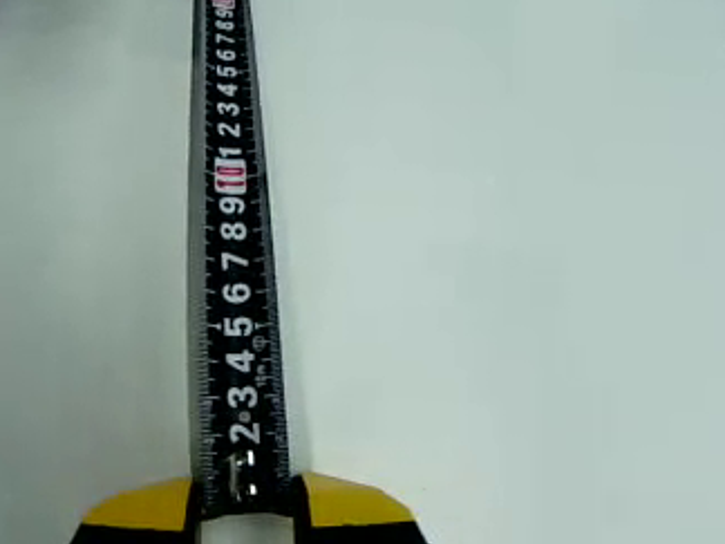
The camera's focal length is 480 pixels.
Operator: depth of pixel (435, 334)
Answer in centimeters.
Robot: about 15.3 cm
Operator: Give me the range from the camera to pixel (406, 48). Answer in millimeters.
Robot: about 198 mm
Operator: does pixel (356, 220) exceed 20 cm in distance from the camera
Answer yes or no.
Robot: no
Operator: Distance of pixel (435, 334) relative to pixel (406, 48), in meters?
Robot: about 0.129 m
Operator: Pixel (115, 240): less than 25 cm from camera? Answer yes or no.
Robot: yes
